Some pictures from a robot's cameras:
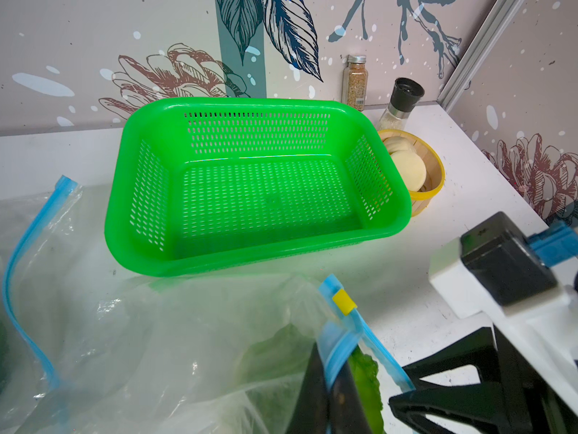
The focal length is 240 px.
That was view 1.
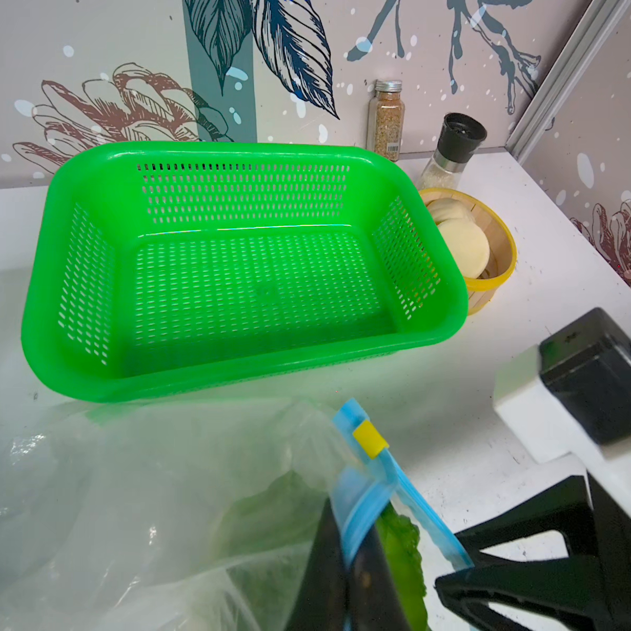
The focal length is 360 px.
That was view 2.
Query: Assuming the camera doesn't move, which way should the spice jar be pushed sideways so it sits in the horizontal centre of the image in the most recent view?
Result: left
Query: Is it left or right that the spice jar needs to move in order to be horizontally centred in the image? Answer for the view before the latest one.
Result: left
